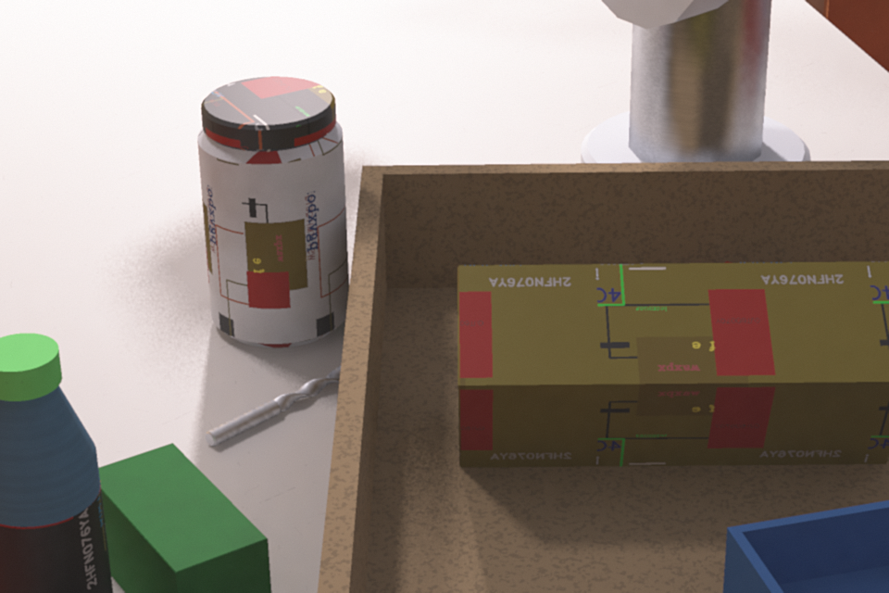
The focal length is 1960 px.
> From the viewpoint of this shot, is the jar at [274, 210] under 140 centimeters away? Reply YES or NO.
YES
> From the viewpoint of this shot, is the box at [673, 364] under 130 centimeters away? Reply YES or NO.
YES
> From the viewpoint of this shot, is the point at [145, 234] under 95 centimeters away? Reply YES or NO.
NO
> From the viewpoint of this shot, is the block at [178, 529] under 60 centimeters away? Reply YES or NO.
NO
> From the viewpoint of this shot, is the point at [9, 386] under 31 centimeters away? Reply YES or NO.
NO
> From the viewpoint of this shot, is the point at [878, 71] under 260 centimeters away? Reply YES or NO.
YES
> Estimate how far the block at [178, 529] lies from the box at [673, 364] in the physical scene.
Approximately 24.1 centimeters
